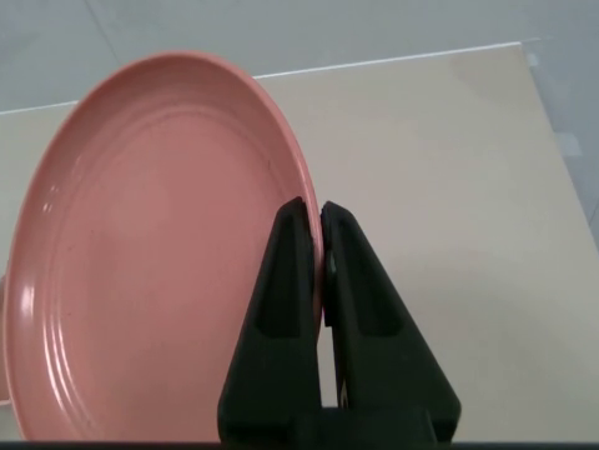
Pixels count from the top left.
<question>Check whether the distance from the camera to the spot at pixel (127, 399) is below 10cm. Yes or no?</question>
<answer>no</answer>
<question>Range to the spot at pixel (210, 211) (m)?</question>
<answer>approx. 0.152m</answer>
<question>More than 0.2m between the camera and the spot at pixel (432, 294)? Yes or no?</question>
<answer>yes</answer>
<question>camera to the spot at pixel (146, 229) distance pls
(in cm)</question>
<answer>approx. 16.5cm</answer>
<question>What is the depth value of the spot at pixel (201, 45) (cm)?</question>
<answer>approx. 62.9cm</answer>
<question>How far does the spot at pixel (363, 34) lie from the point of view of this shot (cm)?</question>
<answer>approx. 56.7cm</answer>
